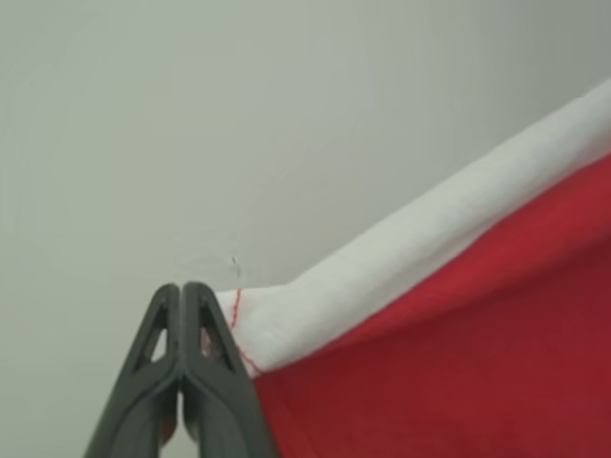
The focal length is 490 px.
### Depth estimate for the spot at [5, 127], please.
0.321 metres

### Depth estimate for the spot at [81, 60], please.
0.341 metres

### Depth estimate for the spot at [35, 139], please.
0.330 metres

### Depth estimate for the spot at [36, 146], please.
0.331 metres

